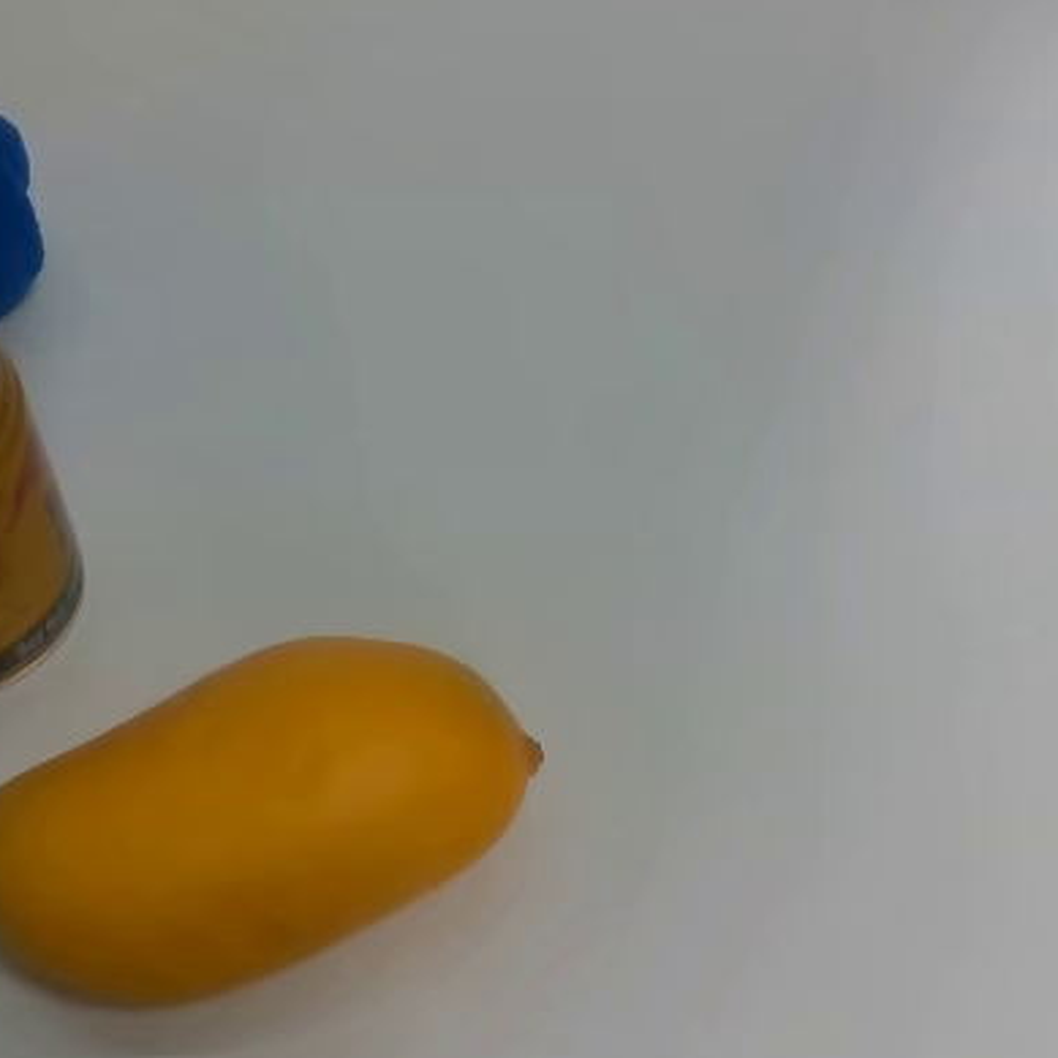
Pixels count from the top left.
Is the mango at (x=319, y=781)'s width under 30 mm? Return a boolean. False
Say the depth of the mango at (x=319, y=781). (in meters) Roughly 0.347 m from the viewpoint.
